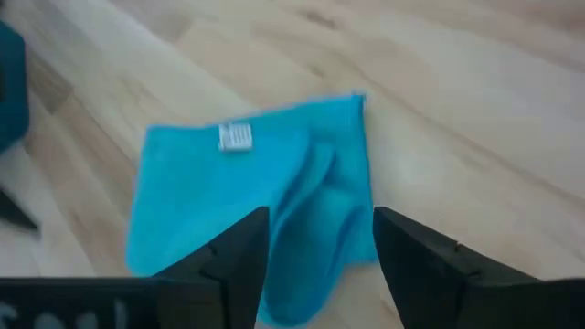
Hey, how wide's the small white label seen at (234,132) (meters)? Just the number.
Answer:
0.020
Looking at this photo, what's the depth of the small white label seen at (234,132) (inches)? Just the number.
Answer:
7.1
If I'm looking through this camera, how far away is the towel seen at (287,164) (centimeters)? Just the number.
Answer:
16.3
